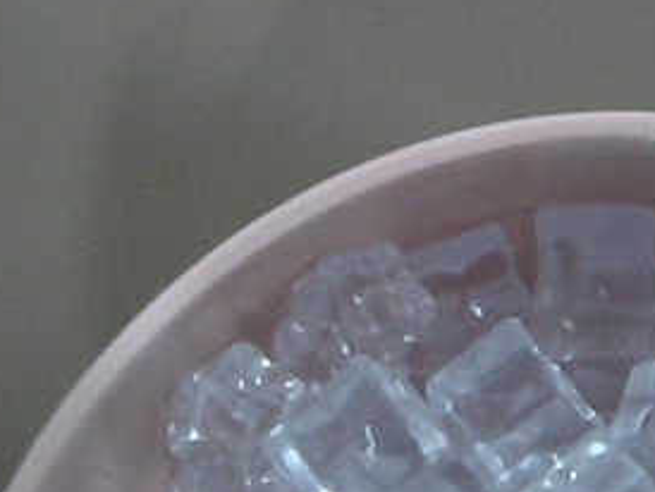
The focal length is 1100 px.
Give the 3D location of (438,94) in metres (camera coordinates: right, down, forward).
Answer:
(0.026, -0.036, 0.259)

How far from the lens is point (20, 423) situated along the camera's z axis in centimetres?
26.1

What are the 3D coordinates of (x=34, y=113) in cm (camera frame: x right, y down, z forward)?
(-6.8, -3.1, 25.7)

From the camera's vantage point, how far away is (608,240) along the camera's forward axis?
20.9cm

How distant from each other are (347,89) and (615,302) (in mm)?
84

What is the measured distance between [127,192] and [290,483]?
0.086m

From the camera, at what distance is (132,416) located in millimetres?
191

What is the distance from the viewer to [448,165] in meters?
0.167

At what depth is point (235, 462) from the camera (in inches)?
8.20

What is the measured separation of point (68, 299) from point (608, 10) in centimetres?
14.3

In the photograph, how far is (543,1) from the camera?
256 millimetres

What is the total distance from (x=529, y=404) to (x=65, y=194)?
0.118 metres

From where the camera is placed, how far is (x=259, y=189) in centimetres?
25.8

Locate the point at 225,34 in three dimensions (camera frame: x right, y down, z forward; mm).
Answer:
(-24, -49, 256)

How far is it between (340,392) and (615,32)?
0.378ft

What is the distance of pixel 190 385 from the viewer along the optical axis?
0.207 meters

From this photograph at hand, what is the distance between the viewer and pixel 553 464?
0.674 ft

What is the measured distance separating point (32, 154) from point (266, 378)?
87mm
